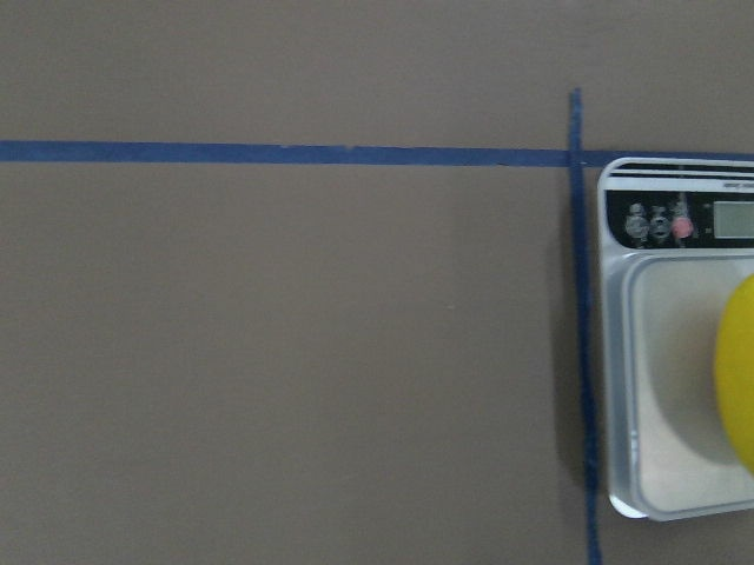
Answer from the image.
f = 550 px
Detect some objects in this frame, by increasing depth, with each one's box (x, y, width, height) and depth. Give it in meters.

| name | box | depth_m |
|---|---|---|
| blue tape strip | [0, 140, 754, 27] | 0.253 |
| white digital scale | [597, 158, 157, 362] | 0.303 |
| blue tape strip | [569, 89, 33, 476] | 0.316 |

